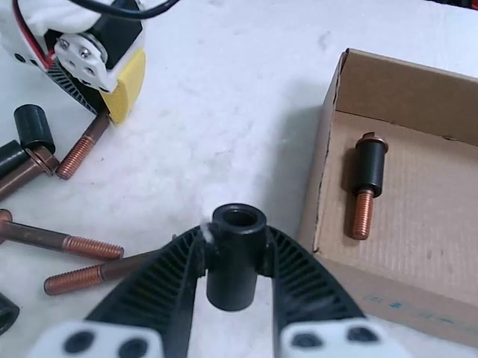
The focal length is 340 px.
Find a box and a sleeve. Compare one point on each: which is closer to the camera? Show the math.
Box: pixel (418, 94), depth: about 22.4 cm
Sleeve: pixel (237, 261), depth: about 11.7 cm
Depths: 11.7 < 22.4
Closer to the camera: sleeve
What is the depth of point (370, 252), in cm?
19.4
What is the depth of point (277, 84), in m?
0.27
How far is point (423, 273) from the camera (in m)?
0.19
